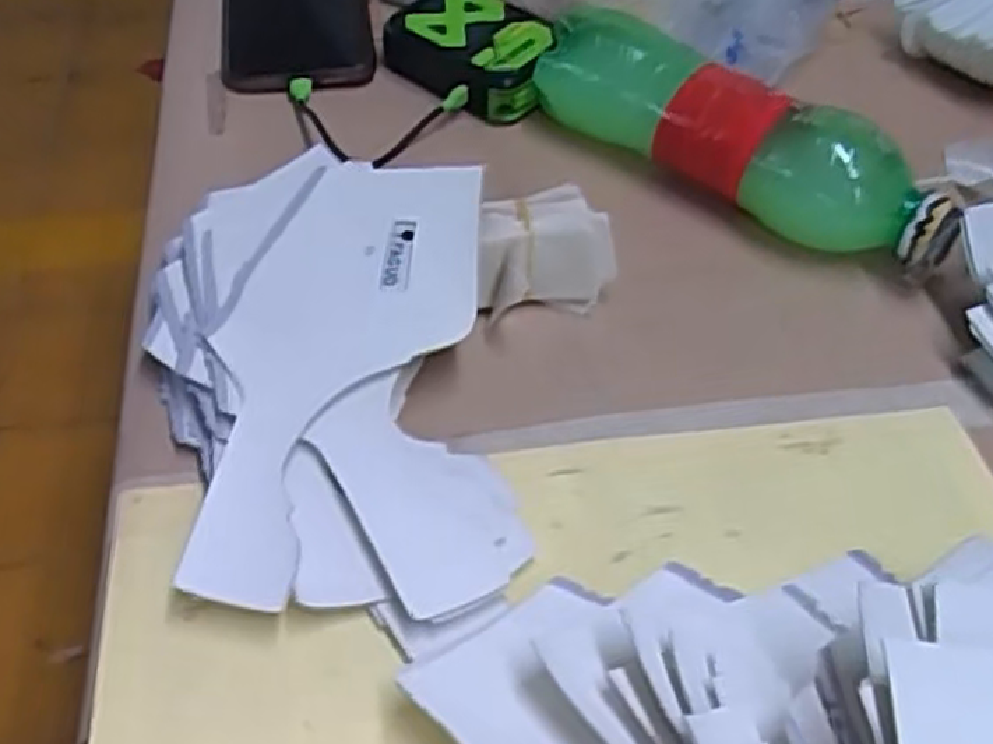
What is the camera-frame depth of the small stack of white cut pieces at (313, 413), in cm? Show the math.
Opposite edges: (323, 146), (323, 611)
Real size across the line of sight: about 17.6 cm
Apparent size = 611 - 146 = 465 px
Focal length: about 1070 px
Distance from the camera = focal length * real size / apparent size = 1070 * 17.6 / 465 = 40.5 cm
